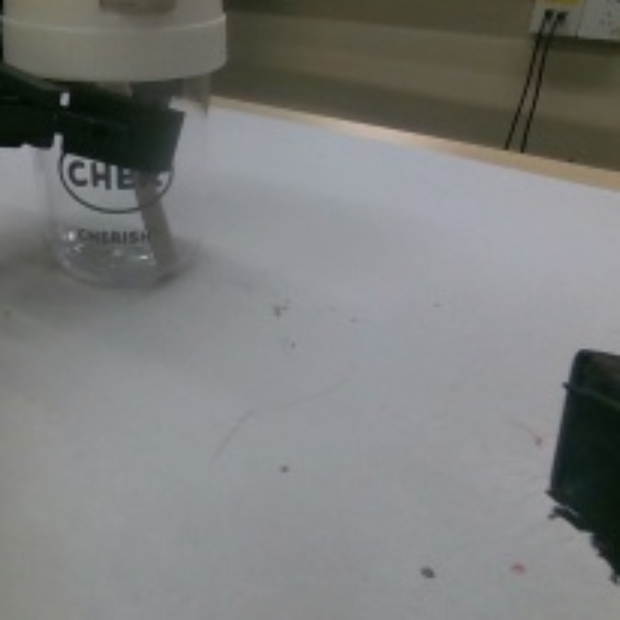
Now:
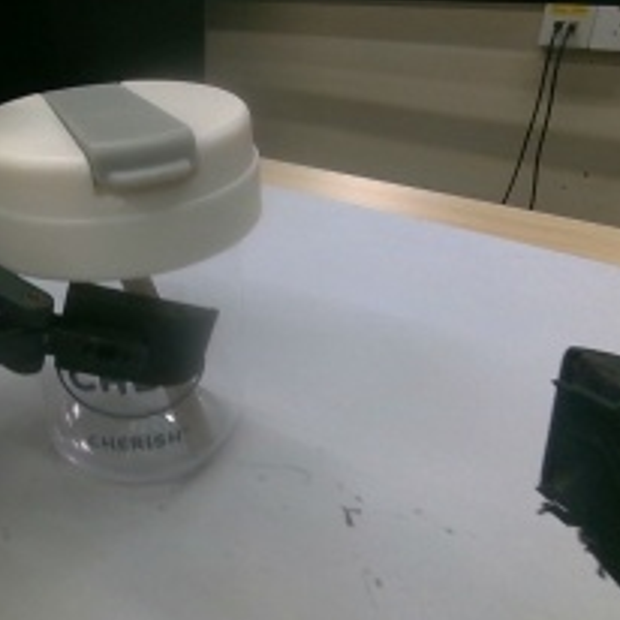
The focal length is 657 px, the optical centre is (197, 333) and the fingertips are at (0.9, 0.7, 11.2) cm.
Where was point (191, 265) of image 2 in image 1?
[168, 81]
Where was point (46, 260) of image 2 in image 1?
[59, 63]
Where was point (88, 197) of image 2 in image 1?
[95, 11]
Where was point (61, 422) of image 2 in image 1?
[60, 240]
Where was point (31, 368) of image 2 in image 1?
[43, 143]
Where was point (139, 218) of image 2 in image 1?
[132, 32]
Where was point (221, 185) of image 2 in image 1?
[195, 21]
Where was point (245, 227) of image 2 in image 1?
[211, 64]
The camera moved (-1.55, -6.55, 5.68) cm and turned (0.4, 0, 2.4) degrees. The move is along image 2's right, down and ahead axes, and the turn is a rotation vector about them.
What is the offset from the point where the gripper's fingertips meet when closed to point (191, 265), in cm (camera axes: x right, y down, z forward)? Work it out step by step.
Match in image 1: (168, 81)
Lens distortion: small
Without the rotation = (168, 81) rotated by (-0.4, 0, -2.4) degrees = (158, 88)
Parallax in y = 88 - 265 = -177 px
Pixels from centre = 88 - 333 = -245 px
Depth = (focal length * move down - pixels from centre * move ahead) / parallax = (657 * (-6.55) - (-245) * 5.68) / (-177) = (-4303.35 - (-1391.6)) / (-177) = -2911.75 / (-177) = 16.5 cm
Right of the camera = (x - centre x) * depth / focal length = (191 - 197) * 16.5 / 657 = -0.2 cm
Down from the camera = (y - centre y) * depth / focal length = (265 - 333) * 16.5 / 657 = -1.7 cm
Offset = (right, down, depth) - fingertips = (-0.2, -1.7, 16.5) - (0.9, 0.7, 11.2) = (-1.1, -2.4, 5.3) cm
Between the fingers? no
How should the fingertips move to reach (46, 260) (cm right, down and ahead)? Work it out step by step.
Match in image 1: (59, 63)
Lens distortion: small
Without the rotation = (59, 63) rotated by (-0.4, 0, -2.4) degrees = (48, 74)
Parallax in y = 74 - 260 = -186 px
Pixels from centre = 74 - 333 = -259 px
Depth = (focal length * move down - pixels from centre * move ahead) / parallax = (657 * (-6.55) - (-259) * 5.68) / (-186) = (-4303.35 - (-1471.12)) / (-186) = -2832.23 / (-186) = 15.2 cm
Right of the camera = (x - centre x) * depth / focal length = (46 - 197) * 15.2 / 657 = -3.5 cm
Down from the camera = (y - centre y) * depth / focal length = (260 - 333) * 15.2 / 657 = -1.7 cm
Offset = (right, down, depth) - fingertips = (-3.5, -1.7, 15.2) - (0.9, 0.7, 11.2) = (-4.4, -2.4, 4.0) cm
Between the fingers? no
